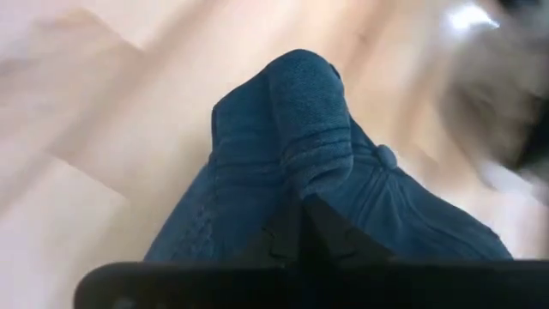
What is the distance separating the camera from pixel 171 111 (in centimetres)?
17.9

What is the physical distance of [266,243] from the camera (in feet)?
0.215

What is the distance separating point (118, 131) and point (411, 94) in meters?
0.266

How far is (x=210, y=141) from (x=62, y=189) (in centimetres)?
8.6

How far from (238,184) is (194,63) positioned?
4.36 inches

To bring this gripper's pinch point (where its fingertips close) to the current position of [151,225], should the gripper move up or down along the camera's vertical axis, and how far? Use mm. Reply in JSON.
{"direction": "down", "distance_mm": 22}

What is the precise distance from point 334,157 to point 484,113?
326 mm

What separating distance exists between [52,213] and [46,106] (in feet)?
0.191

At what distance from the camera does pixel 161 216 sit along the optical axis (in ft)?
0.549

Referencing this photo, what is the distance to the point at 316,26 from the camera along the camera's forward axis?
242 mm

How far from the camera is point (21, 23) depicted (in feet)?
0.494

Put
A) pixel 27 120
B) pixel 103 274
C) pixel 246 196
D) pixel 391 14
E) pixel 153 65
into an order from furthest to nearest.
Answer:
pixel 391 14, pixel 153 65, pixel 27 120, pixel 246 196, pixel 103 274

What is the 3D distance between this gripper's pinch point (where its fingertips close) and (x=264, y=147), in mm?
29

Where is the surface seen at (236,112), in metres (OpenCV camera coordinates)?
(-0.017, -0.020, 0.127)

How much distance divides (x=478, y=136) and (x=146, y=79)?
354 mm

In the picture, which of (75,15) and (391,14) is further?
(391,14)

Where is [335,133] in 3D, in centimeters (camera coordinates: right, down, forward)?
(2.5, -0.9, 11.3)

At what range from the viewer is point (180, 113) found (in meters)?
0.181

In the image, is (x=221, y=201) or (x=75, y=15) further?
(x=75, y=15)

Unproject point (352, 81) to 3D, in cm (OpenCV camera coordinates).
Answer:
(7.1, -6.7, 25.0)

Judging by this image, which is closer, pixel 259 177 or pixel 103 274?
pixel 103 274

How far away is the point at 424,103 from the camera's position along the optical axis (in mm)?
291

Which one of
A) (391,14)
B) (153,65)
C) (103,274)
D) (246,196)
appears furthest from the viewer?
(391,14)

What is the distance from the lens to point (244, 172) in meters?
0.119

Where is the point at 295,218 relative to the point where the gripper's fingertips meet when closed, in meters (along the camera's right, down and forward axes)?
(-0.004, 0.000, -0.028)

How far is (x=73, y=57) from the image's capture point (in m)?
0.159

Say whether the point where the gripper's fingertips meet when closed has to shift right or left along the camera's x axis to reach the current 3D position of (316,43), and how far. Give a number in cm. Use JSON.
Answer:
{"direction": "right", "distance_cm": 2.7}
